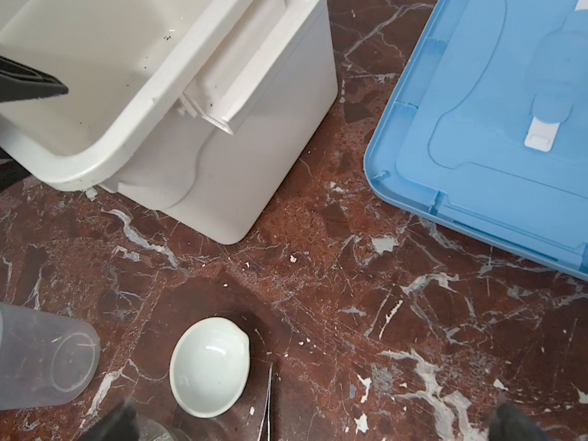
A stop to keep the blue lid from being dragged toward the gripper should go on which side of the blue lid, left or right, in the camera's view?
left
If you had to point to where the blue lid isn't, would you point left or right of centre?
left
